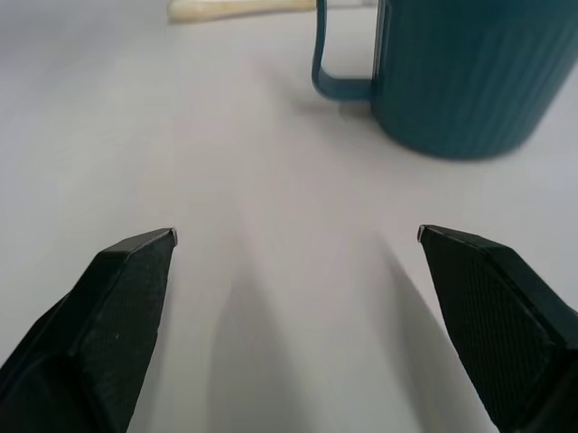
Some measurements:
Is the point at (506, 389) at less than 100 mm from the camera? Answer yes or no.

yes

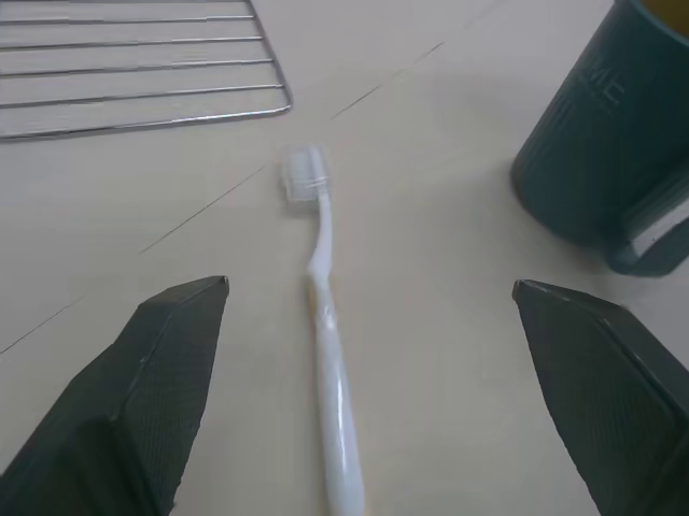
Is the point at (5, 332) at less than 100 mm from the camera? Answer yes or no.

no

